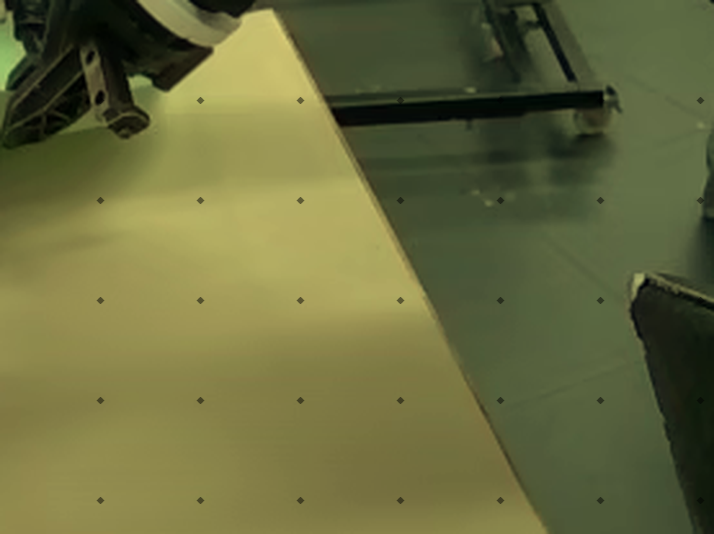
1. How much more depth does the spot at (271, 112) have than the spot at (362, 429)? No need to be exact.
Roughly 183 millimetres farther from the camera.
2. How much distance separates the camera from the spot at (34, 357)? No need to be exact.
357 millimetres or so.
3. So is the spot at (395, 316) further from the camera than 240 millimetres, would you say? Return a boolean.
true
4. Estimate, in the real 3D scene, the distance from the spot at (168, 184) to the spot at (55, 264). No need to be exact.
Around 70 millimetres.
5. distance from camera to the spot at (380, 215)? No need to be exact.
Roughly 421 millimetres.
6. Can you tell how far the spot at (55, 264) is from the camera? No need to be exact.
Depth: 406 millimetres.
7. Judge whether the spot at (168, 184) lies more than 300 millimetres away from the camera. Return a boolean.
true
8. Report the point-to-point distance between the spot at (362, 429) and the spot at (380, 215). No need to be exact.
They're about 123 millimetres apart.
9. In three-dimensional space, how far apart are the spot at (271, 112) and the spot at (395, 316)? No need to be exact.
Around 176 millimetres, point to point.
